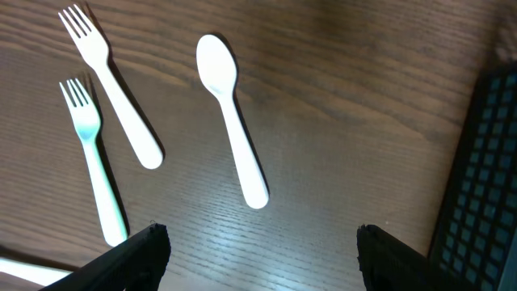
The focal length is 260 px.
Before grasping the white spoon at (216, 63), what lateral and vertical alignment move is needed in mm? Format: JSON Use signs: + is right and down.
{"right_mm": -39, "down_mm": -36}
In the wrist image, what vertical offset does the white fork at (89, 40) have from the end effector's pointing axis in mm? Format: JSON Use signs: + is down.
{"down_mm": -55}
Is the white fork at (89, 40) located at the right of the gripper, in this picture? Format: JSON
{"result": false}
